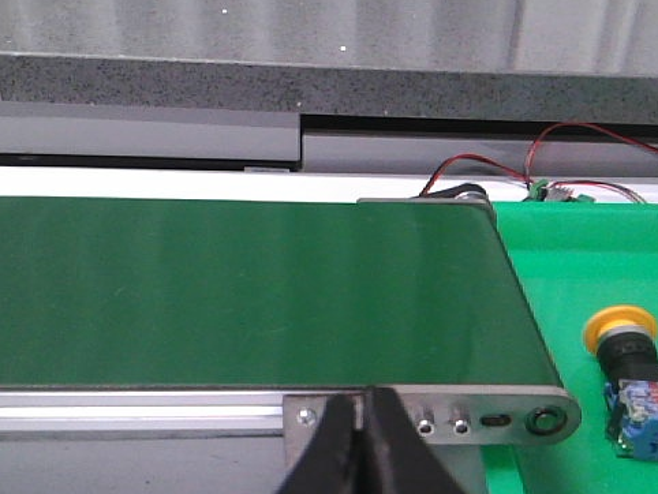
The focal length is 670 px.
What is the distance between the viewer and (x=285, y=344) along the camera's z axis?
0.911ft

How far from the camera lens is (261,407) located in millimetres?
258

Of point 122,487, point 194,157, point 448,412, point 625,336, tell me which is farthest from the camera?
point 194,157

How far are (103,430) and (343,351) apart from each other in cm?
9.7

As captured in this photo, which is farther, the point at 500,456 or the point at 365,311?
the point at 365,311

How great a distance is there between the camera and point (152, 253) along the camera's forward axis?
1.093ft

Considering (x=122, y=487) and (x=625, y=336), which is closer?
(x=122, y=487)

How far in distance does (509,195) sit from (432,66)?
12.1cm

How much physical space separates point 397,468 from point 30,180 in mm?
536

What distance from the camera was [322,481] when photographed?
8.3 centimetres

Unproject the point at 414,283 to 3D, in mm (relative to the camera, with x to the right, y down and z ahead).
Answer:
(40, 17, 317)

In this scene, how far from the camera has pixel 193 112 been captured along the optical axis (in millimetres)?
552

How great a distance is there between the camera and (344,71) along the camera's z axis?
523 mm

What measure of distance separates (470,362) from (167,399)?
4.69 inches

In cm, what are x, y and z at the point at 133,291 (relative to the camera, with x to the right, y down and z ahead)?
(-8.8, 2.0, 30.6)

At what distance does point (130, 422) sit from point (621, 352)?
238mm

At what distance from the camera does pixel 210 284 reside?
31.3 cm

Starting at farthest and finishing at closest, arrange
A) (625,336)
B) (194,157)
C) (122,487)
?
1. (194,157)
2. (625,336)
3. (122,487)

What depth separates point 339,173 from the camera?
0.582m

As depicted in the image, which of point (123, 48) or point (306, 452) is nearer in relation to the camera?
point (306, 452)

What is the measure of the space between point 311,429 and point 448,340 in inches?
2.68

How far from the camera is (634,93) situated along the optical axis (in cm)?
52.8

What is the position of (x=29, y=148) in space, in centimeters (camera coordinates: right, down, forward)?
(-24.5, -8.1, 56.8)
